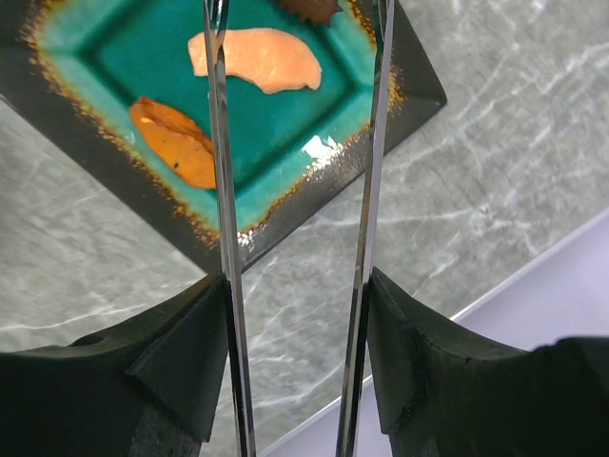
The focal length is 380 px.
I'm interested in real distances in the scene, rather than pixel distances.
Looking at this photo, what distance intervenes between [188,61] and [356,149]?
0.120 m

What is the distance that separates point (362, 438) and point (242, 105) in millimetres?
344

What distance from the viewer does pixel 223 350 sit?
0.124 meters

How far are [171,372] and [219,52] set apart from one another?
193 mm

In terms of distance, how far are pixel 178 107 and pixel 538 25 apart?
0.854 ft

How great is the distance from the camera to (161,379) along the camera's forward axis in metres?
0.075

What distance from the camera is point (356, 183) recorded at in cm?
28.8

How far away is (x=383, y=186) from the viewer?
0.964 ft

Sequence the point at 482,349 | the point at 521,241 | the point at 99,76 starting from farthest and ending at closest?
the point at 521,241 → the point at 99,76 → the point at 482,349

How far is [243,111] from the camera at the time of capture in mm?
241

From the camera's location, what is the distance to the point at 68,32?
20.1 cm

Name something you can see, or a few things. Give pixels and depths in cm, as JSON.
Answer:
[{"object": "teal tray", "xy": [105, 67], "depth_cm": 21.3}]

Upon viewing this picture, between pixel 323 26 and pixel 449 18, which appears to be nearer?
pixel 323 26

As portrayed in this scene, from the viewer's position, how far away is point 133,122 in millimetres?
217

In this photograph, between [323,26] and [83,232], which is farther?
[83,232]

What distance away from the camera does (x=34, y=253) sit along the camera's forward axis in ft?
0.848

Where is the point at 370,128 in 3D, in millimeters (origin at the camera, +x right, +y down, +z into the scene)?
(40, -67, 255)

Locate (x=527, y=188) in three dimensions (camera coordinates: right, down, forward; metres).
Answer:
(0.189, -0.033, 0.325)
